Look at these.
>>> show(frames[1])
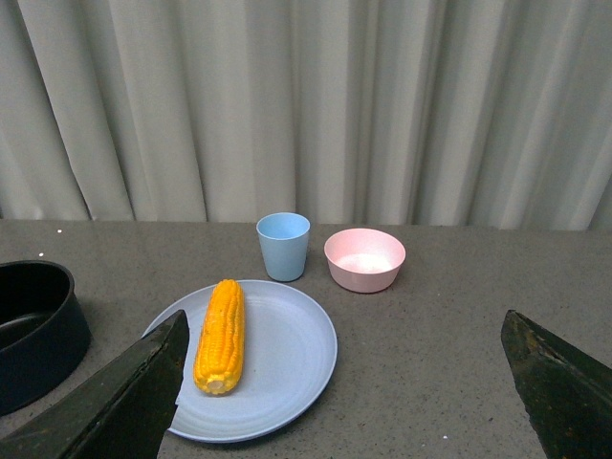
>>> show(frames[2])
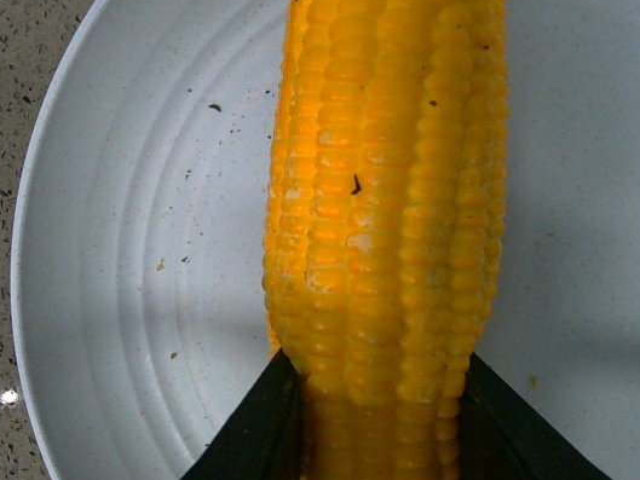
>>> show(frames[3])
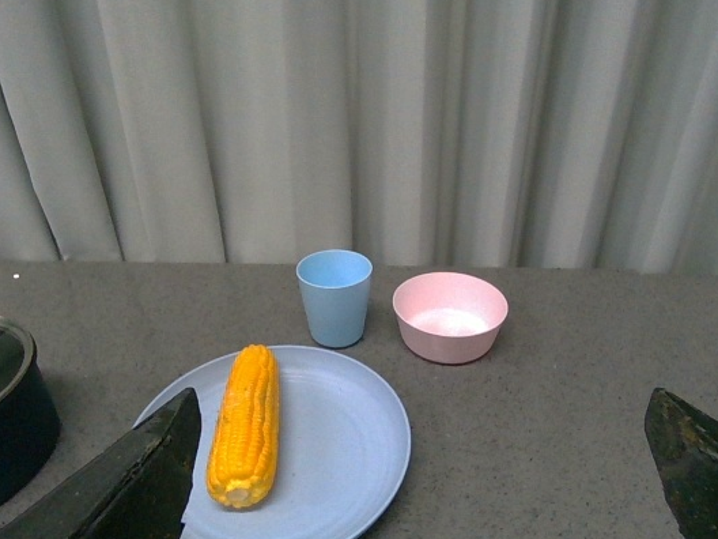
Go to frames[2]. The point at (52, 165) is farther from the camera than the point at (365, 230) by 4 cm.
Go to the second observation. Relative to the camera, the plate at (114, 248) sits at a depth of 13 cm.
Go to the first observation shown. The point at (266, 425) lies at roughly 36 cm from the camera.
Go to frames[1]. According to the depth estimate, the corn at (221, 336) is 41 cm from the camera.
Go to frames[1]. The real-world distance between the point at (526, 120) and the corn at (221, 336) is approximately 59 cm.
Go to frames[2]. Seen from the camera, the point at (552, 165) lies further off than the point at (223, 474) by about 5 cm.
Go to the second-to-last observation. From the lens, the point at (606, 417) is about 12 cm away.
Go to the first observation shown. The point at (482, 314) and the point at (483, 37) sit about 41 cm from each other.
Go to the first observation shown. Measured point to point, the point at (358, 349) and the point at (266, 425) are 14 cm apart.
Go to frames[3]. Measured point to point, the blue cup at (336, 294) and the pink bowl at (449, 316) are 15 cm apart.
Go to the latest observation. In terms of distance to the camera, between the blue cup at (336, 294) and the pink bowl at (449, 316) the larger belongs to the pink bowl.
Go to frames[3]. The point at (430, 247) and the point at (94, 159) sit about 44 cm from each other.
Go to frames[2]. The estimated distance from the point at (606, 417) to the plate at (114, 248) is 13 cm.
